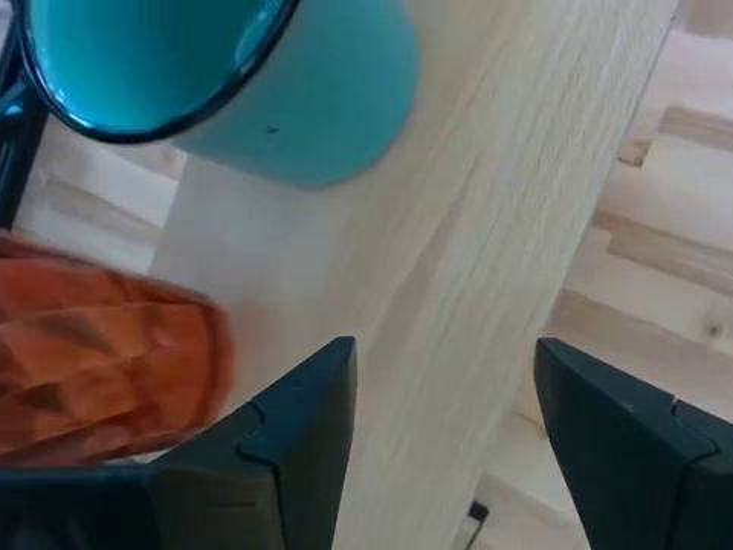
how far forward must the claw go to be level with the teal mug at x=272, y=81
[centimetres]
about 4.7 cm
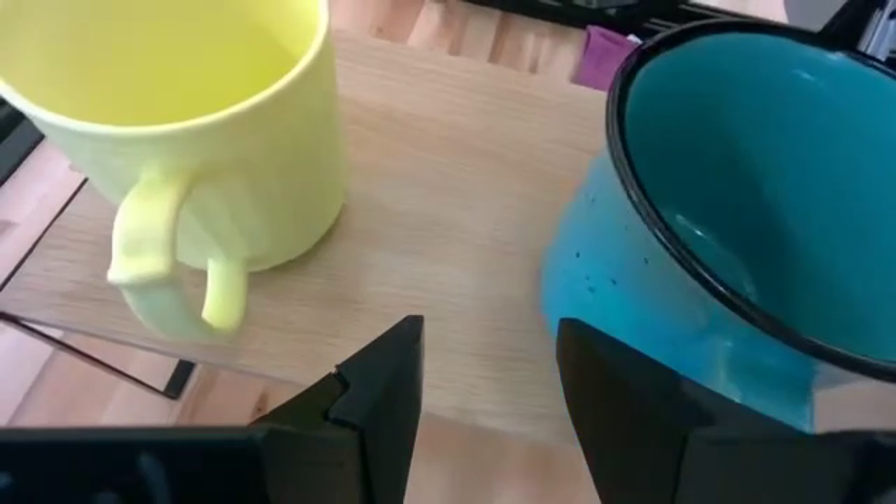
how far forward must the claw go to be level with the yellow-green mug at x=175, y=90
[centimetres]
about 8.5 cm
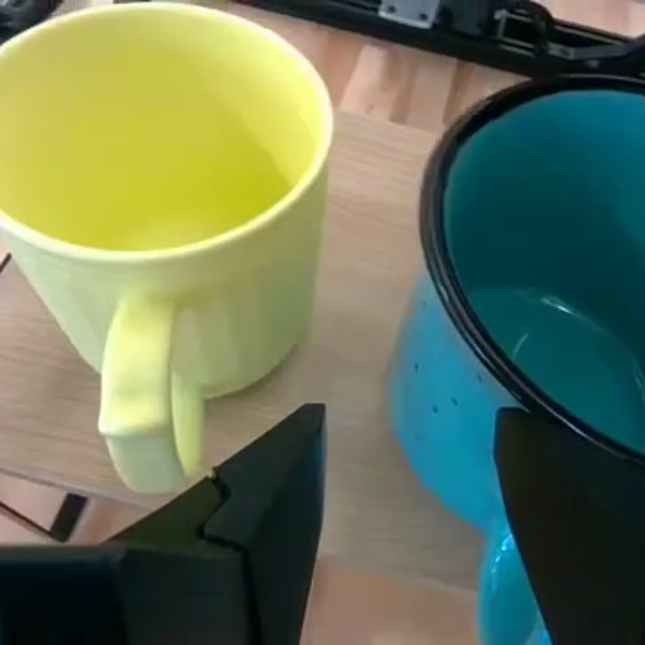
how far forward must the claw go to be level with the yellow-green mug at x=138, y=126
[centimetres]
about 9.0 cm
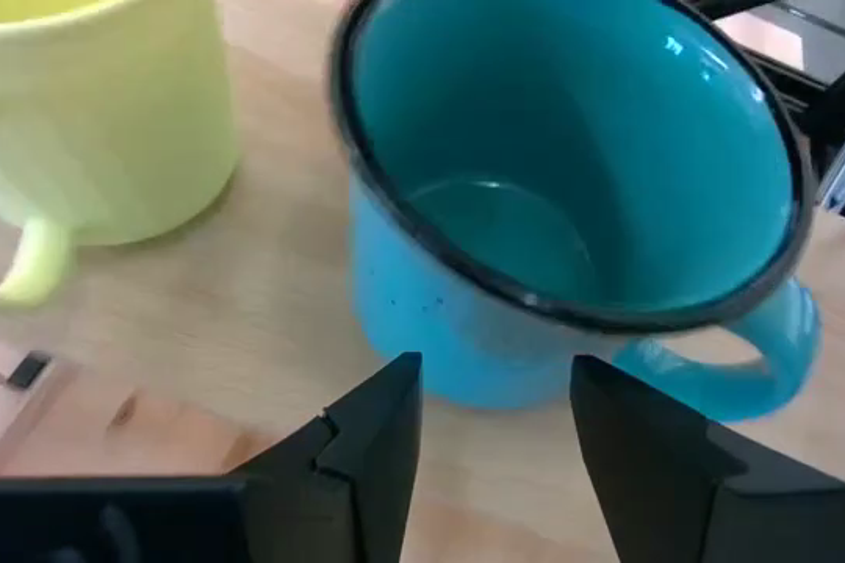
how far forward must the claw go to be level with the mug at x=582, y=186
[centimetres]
about 8.1 cm
